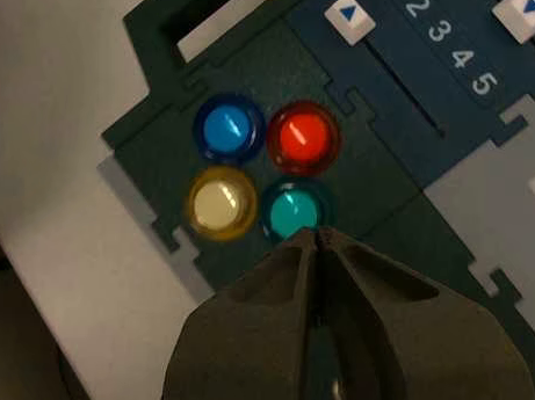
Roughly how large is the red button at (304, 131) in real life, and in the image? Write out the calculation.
Actual size: about 3.3 cm
Endpoints: (304, 101), (304, 176)
Size in pixels = 176 - 101 = 75 px
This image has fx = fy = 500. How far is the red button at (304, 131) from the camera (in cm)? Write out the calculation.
Distance = focal length * actual size / size in pixels = 500 * 3.3 / 75 = 22.0 cm
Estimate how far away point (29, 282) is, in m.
0.322
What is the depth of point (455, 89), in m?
0.216
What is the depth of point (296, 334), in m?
0.078
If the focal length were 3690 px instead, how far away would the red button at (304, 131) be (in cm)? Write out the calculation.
Distance = focal length * actual size / size in pixels = 3690 * 3.3 / 75 = 162.4 cm
